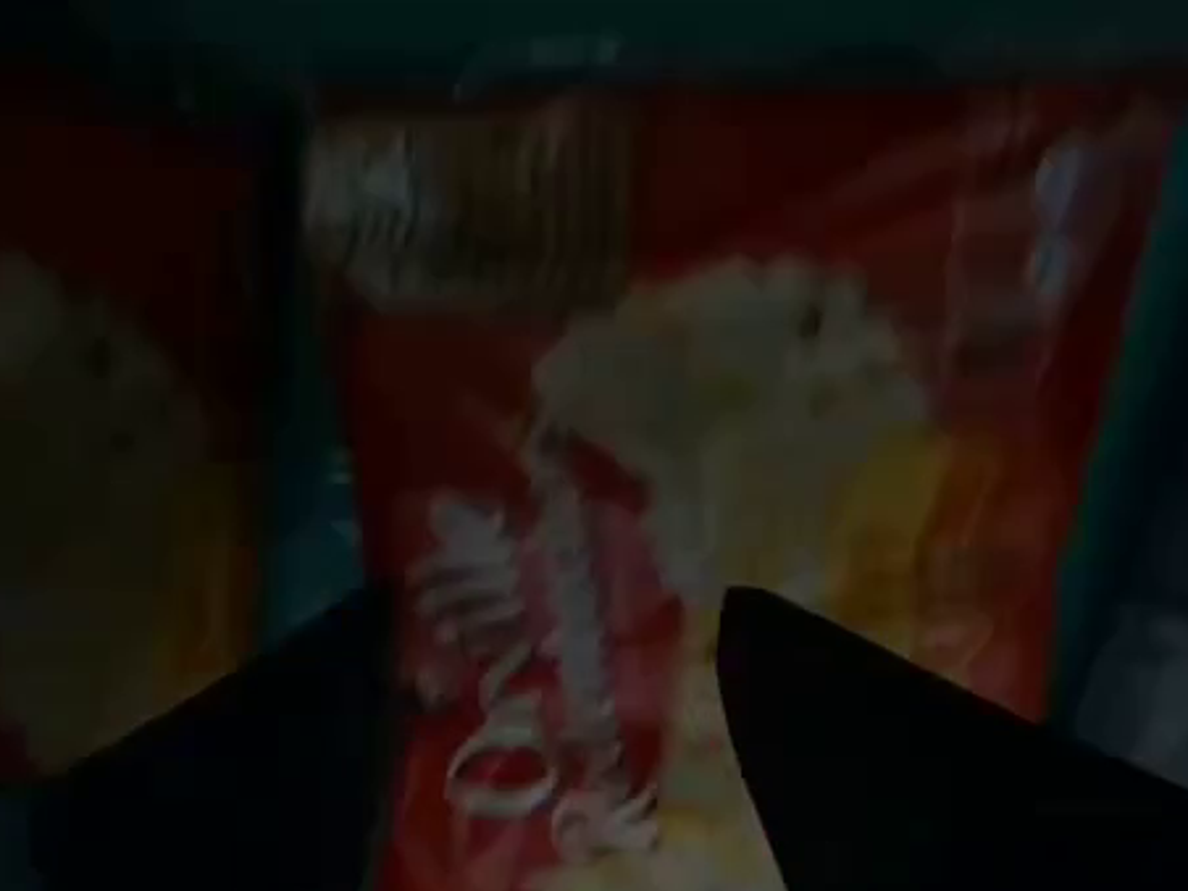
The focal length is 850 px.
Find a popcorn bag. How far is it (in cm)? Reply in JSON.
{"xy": [731, 314], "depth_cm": 10.3}
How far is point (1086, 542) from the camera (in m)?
0.122
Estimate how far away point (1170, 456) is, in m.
0.118
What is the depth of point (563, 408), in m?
0.106
